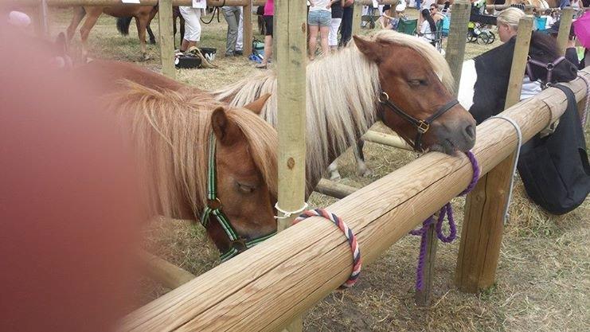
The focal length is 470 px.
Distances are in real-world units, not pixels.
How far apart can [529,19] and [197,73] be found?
5.39 m

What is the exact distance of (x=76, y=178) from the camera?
1.36 feet

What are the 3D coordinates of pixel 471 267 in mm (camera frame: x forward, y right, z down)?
(2830, 1063, 608)

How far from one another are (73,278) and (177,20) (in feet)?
40.9

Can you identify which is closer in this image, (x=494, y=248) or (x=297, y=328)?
(x=297, y=328)

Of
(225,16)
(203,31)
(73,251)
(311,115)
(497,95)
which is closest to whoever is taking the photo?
(73,251)

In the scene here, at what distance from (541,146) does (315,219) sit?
2.76 m

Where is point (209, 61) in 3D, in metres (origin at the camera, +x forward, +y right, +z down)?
(8.45, -1.53, -1.87)

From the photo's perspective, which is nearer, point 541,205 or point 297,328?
point 297,328

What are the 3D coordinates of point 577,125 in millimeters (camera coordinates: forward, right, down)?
(3166, 1902, -273)

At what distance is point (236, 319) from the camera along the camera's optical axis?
0.87m

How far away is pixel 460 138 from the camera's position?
211 cm

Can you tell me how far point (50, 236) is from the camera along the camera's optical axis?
407 mm

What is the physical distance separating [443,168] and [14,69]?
63.7 inches

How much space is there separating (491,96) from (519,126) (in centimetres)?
184

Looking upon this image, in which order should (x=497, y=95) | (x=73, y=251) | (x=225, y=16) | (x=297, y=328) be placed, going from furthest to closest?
1. (x=225, y=16)
2. (x=497, y=95)
3. (x=297, y=328)
4. (x=73, y=251)

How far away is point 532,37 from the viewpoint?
12.5 feet

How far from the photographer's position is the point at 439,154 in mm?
1964

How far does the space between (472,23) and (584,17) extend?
25.9 feet

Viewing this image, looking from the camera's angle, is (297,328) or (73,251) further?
(297,328)

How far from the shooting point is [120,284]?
48cm

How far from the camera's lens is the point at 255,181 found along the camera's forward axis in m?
1.81

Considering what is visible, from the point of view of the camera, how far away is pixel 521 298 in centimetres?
289
